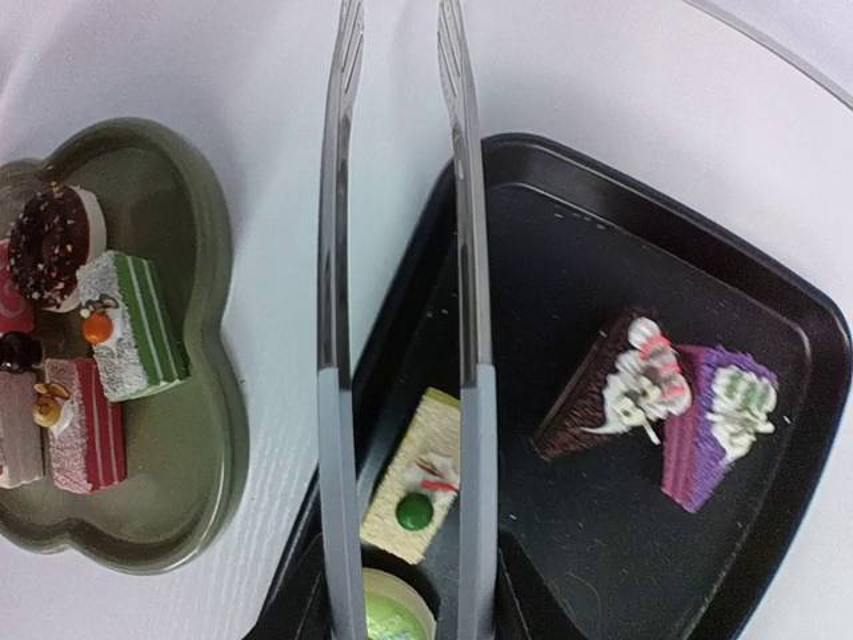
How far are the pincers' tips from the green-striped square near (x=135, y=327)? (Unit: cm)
15.5 centimetres.
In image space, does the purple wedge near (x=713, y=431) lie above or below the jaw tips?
Above.
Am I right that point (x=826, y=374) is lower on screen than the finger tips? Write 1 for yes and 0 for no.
0.
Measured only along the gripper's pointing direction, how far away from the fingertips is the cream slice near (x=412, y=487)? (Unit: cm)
5.8 centimetres.
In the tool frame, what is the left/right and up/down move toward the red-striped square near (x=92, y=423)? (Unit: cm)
Left by 15.6 centimetres, then down by 3.7 centimetres.
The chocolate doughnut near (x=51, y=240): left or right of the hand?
Left.
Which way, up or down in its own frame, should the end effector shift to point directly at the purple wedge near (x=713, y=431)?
Down.
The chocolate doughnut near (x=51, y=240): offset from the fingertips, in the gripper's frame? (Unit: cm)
Left by 18.5 centimetres, then up by 4.5 centimetres, then forward by 12.1 centimetres.
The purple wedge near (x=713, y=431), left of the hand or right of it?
Right.
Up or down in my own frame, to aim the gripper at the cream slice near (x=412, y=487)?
Down.
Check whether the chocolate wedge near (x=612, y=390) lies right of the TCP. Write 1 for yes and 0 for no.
1
